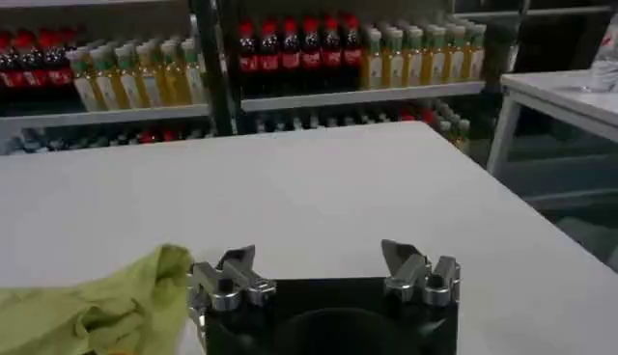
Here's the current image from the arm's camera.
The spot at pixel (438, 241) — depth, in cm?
~36.3cm.
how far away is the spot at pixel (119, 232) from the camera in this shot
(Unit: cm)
~40.0cm.
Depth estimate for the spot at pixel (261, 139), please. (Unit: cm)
~64.3cm.
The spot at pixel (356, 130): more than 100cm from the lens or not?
No.
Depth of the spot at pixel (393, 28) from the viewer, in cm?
~109.9cm.
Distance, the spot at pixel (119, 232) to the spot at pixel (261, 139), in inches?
~12.5in.
